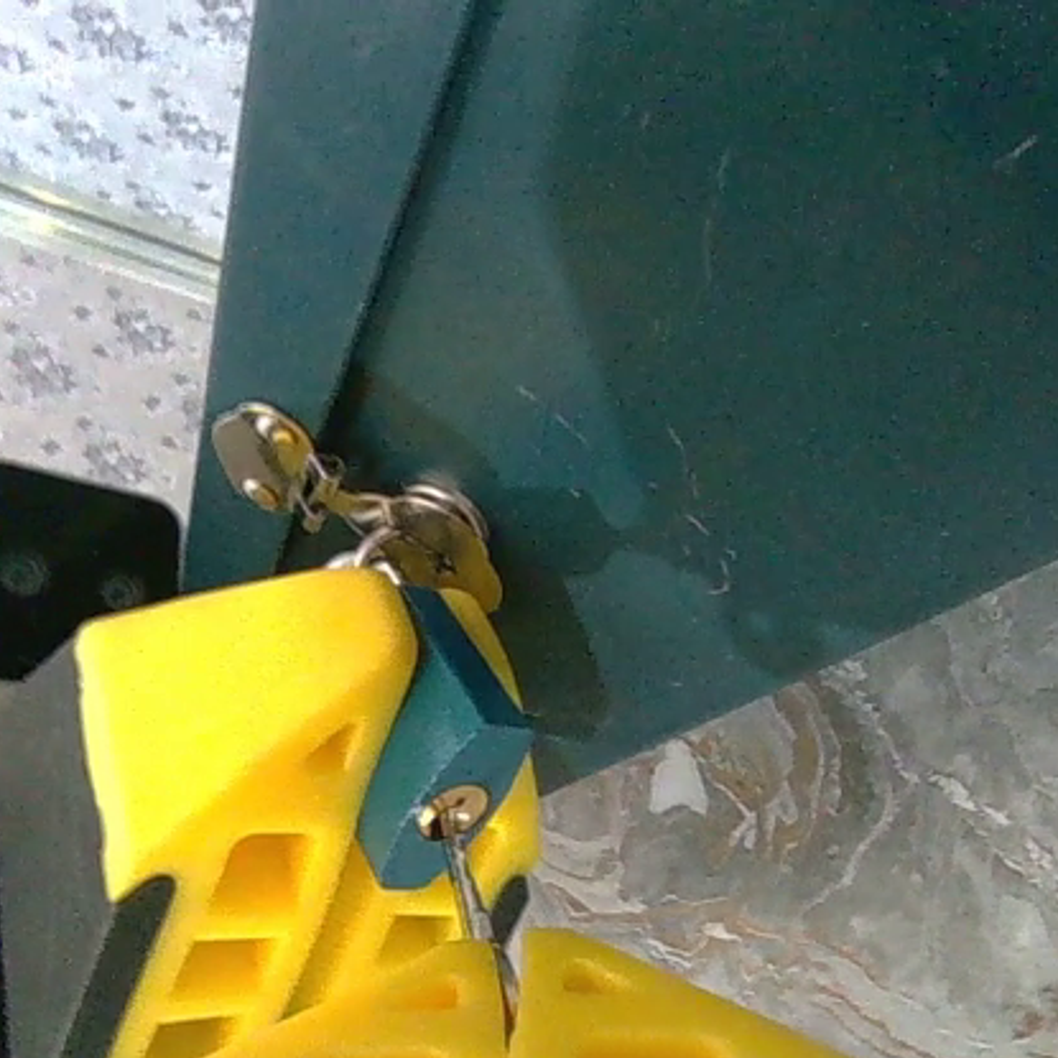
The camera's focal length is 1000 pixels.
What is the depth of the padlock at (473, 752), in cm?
10.9
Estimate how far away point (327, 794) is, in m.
0.105
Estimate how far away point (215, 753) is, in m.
0.100
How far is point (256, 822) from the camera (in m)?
0.101
